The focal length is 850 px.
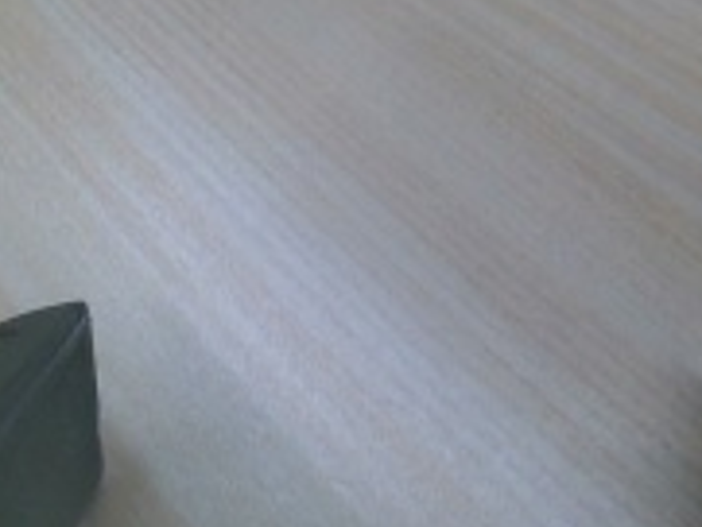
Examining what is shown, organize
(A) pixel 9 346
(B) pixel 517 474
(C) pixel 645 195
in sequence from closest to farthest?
(A) pixel 9 346 < (B) pixel 517 474 < (C) pixel 645 195

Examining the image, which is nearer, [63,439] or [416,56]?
[63,439]

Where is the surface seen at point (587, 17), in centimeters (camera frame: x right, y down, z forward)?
(4.0, -4.1, 14.3)

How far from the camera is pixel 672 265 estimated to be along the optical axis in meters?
0.12

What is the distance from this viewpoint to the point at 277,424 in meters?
0.11

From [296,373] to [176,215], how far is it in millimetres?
32

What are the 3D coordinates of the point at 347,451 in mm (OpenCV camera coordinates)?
(0, 24, 106)

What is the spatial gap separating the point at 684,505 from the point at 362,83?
7.9cm

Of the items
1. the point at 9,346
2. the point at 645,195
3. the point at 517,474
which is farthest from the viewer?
the point at 645,195

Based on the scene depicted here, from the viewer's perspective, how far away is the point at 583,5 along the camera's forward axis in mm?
145

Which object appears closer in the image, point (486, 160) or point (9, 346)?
point (9, 346)

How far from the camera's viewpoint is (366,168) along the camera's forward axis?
129 mm

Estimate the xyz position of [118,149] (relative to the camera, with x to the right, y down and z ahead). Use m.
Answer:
(-0.036, -0.018, 0.131)

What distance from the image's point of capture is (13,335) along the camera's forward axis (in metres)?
0.08

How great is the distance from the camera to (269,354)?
4.47 inches

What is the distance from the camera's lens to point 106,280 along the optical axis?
12.0 cm

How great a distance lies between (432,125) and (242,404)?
0.05 meters

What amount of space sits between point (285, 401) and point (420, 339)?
2.0 cm

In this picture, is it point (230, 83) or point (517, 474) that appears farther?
point (230, 83)

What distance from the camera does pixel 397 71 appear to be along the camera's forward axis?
13.8cm

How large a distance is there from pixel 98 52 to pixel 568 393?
0.306ft

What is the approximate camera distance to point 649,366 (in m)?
0.11

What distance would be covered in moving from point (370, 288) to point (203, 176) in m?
0.03
